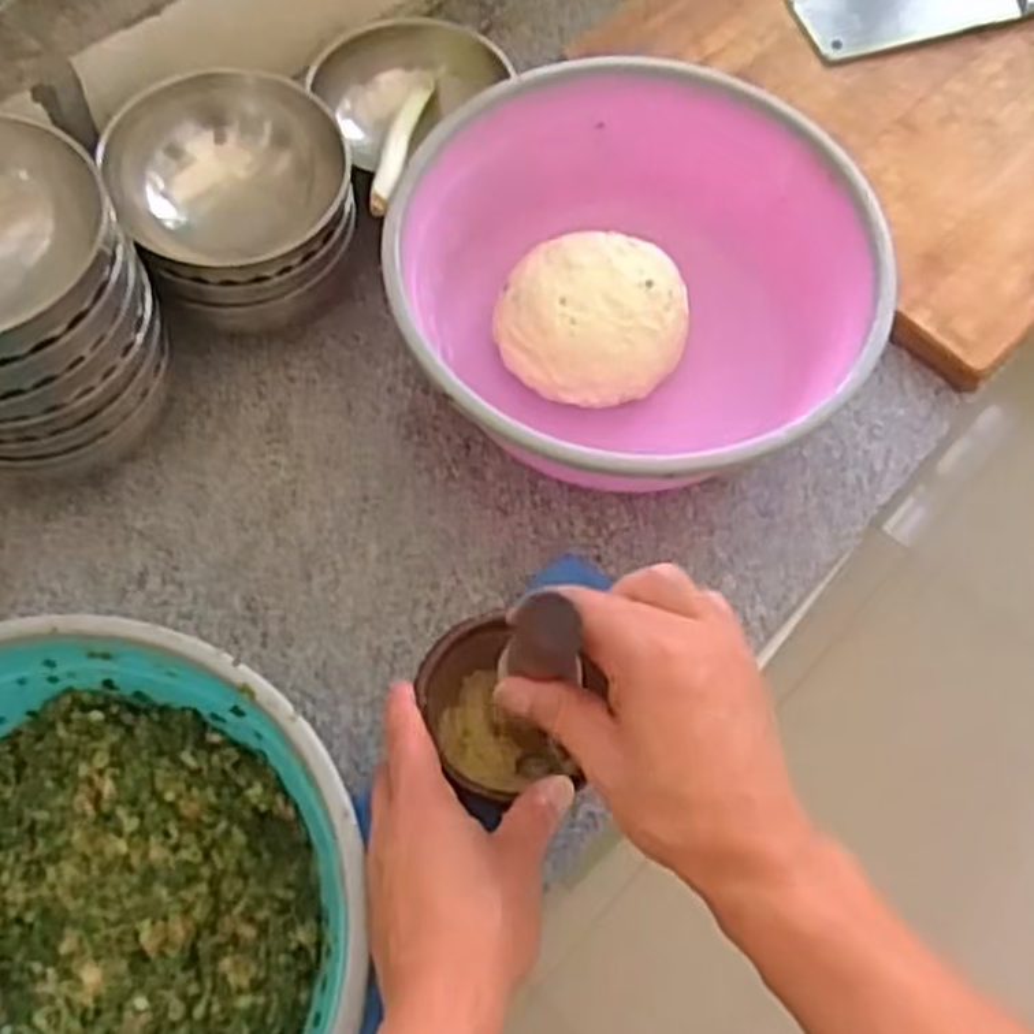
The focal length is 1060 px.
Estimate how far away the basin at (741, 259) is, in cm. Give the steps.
Opposite edges: (383, 275), (896, 275)
Real span ≈ 31.9 cm
Apparent span = 896 - 383 = 513 px
Depth = focal length · real span / apparent span = 1060 · 31.9 / 513 = 65.9 cm
